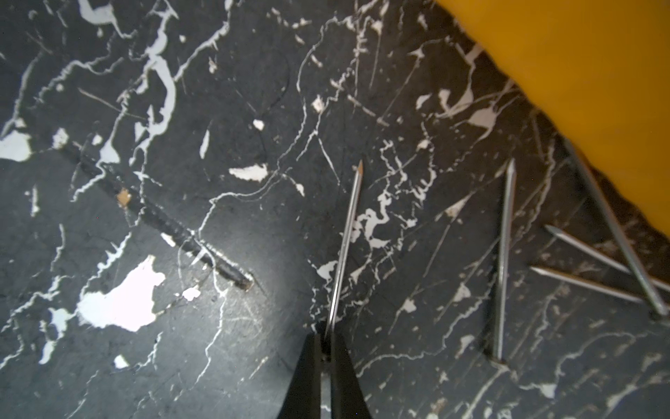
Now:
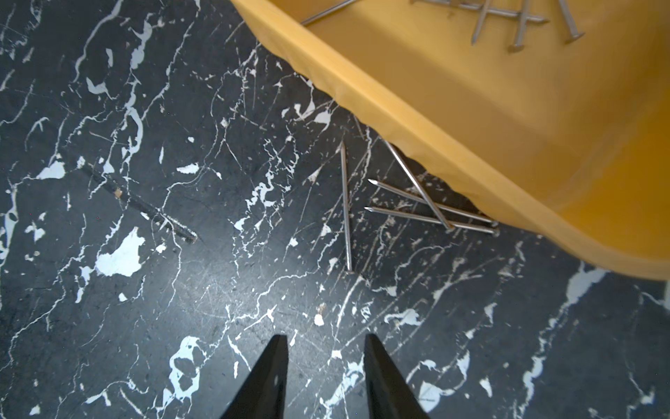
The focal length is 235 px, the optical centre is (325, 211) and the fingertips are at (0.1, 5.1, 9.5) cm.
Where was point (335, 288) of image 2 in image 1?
[464, 379]
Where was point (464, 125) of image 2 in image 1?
out of view
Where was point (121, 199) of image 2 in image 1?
[128, 208]
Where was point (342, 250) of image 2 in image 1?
[483, 326]
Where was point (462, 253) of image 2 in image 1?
[659, 346]
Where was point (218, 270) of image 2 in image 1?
[284, 337]
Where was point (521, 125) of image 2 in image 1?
out of view
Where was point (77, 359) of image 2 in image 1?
out of view
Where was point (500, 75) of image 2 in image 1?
out of view
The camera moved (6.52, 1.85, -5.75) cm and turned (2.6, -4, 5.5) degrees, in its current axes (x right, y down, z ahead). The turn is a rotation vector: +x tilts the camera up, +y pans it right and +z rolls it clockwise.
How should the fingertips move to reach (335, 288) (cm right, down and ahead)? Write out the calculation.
Same point in image 1: (464, 379)
Lens distortion: small
Without the rotation = (464, 379) rotated by (-2.6, 4, -5.5) degrees = (510, 388)
Disparity in x = 510 - 335 = 175 px
Pixels from centre = 510 - 325 = 185 px
Depth = (focal length * move right - pixels from centre * move ahead) / disparity = (235 * 6.52 - 185 * (-5.75)) / 175 = (1532.2 - (-1063.75)) / 175 = 2595.95 / 175 = 14.8 cm
Right of the camera: about 0.6 cm
Down from the camera: about 4.5 cm
Offset = (right, down, depth) - fingertips = (0.6, 4.5, 14.8) - (0.1, 5.1, 9.5) = (0.5, -0.6, 5.3) cm
Between the fingers? no
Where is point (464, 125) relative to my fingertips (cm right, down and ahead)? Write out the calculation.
Same point in image 1: out of view, so can't triangulate
Depth by eye: about 13.4 cm
Right of the camera: about 7.9 cm
Down from the camera: about -4.6 cm
Offset = (right, down, depth) - fingertips = (7.9, -4.6, 13.4) - (0.1, 5.1, 9.5) = (7.8, -9.7, 3.9) cm
Between the fingers? no
